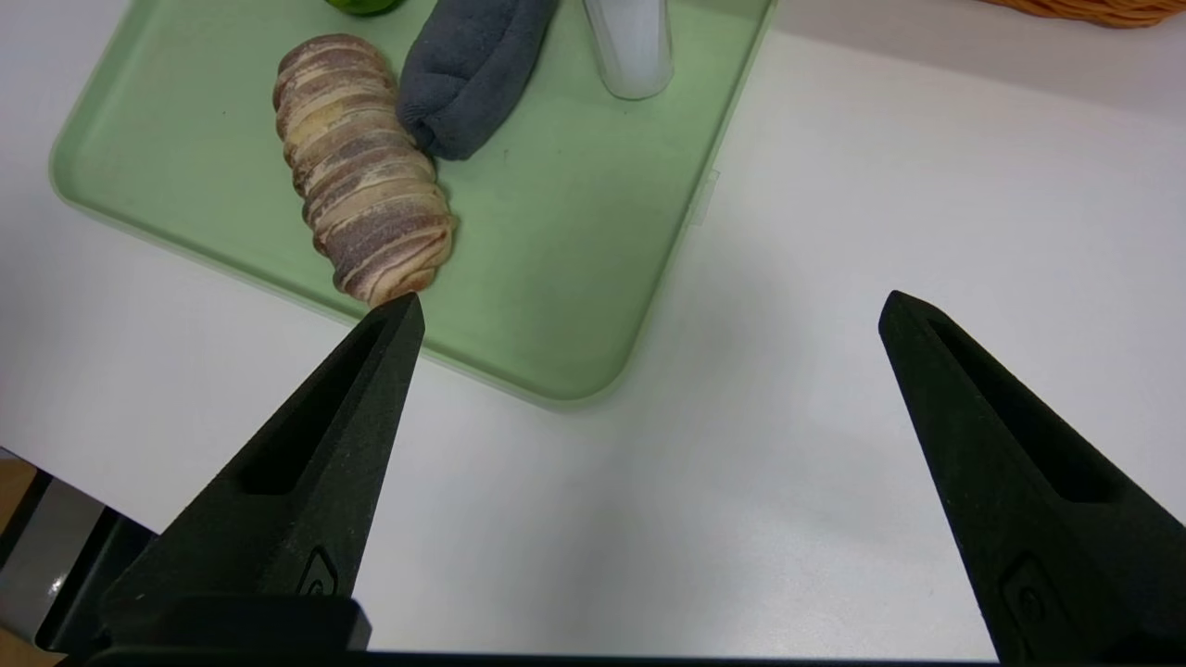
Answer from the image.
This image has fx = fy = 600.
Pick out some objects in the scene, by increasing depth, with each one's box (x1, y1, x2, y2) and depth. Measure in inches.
white plastic cup: [585, 0, 674, 99], 10.6 in
brown striped bread: [272, 34, 456, 307], 11.1 in
dark gray cloth: [397, 0, 557, 159], 11.2 in
green tray: [51, 0, 773, 403], 12.2 in

